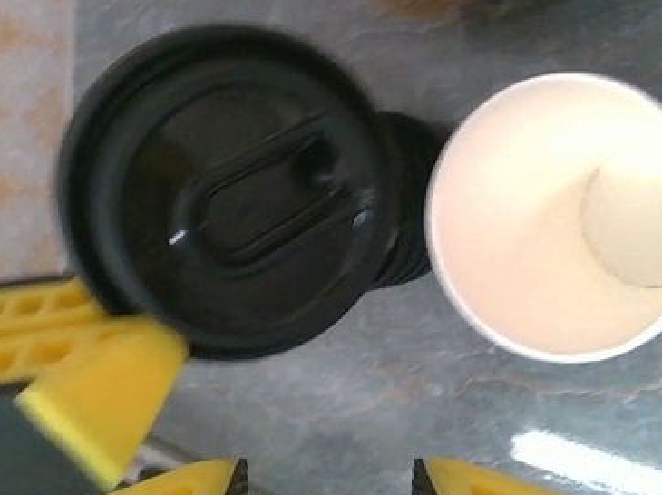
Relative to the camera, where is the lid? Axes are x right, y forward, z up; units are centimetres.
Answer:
[-2.5, 17.2, 0.9]
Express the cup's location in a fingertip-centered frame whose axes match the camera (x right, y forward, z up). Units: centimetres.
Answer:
[10.4, 21.4, 3.9]
